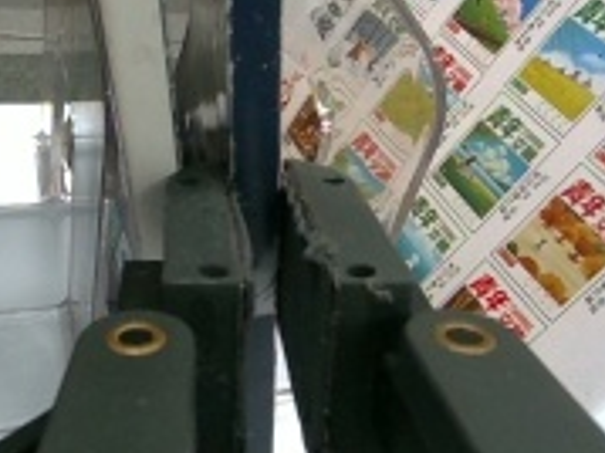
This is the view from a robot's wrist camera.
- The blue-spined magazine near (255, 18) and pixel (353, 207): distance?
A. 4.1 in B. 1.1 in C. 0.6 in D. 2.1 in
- B
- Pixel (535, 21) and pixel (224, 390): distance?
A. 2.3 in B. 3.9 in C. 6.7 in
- C
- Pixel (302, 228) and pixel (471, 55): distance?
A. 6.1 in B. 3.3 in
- A
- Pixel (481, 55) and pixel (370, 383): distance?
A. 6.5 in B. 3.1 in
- A
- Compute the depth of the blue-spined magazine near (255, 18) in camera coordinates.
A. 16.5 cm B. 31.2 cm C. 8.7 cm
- C
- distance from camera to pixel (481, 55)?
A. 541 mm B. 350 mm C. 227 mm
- C
